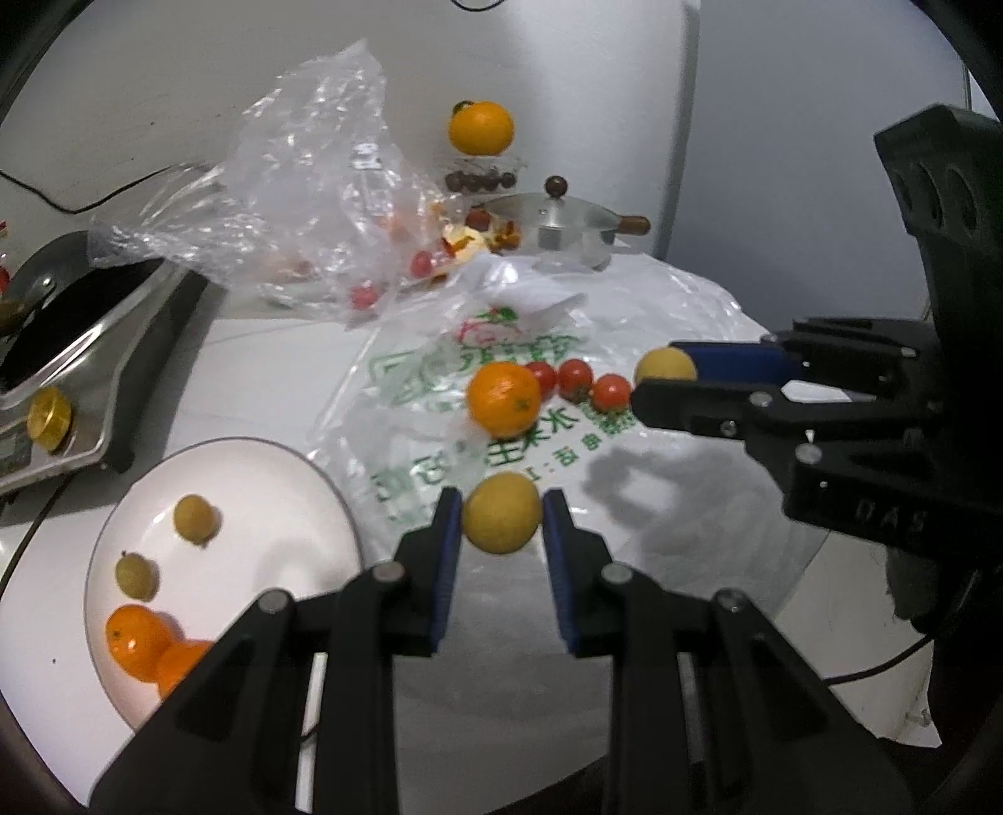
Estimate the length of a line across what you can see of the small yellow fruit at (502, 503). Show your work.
Actual span ≈ 2.6 cm
Edge pixels: (502, 472), (502, 555)
Span in the image = 555 - 472 = 83 px
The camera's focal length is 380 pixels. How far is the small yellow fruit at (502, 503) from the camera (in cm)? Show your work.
Distance = focal length * actual span / span in the image = 380 * 2.6 / 83 = 11.9 cm
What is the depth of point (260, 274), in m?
0.309
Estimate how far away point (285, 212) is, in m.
0.266
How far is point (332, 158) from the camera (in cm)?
27.0
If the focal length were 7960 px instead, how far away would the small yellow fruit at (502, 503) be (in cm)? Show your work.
Distance = focal length * actual span / span in the image = 7960 * 2.6 / 83 = 249.3 cm
